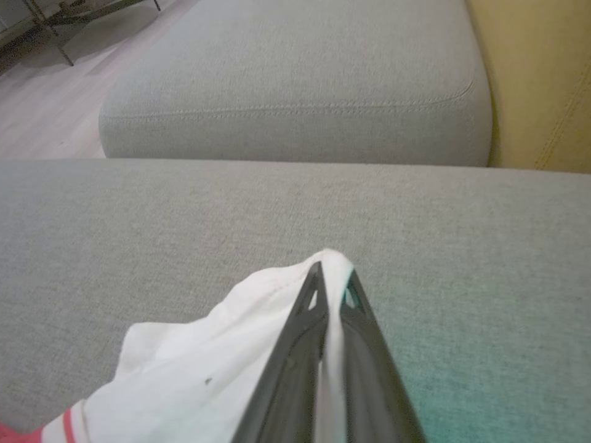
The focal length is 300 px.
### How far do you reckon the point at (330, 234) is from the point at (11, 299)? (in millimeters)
I get 211 mm.

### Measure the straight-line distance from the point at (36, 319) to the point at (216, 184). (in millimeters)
My estimate is 140 mm.

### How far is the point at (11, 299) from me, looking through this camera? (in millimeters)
Around 205 mm.

